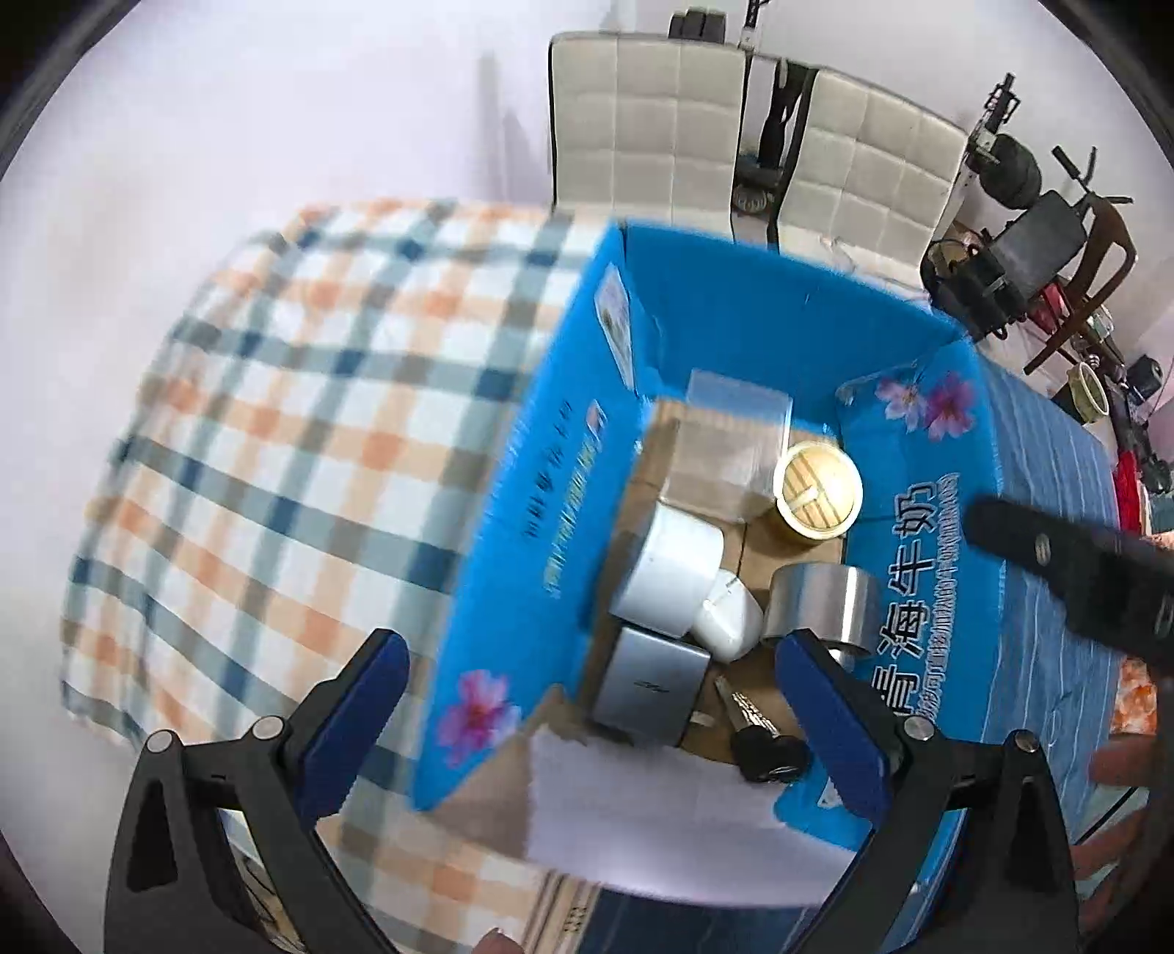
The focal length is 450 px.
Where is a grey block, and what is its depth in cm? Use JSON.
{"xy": [650, 682], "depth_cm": 23.1}
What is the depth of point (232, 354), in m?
0.350
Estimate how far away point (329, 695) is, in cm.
7.7
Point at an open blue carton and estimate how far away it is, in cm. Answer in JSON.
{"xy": [529, 478], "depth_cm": 20.4}
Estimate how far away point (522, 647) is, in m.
0.211
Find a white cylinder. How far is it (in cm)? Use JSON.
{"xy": [668, 569], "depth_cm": 22.4}
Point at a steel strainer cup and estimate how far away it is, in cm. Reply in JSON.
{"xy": [825, 609], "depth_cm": 21.9}
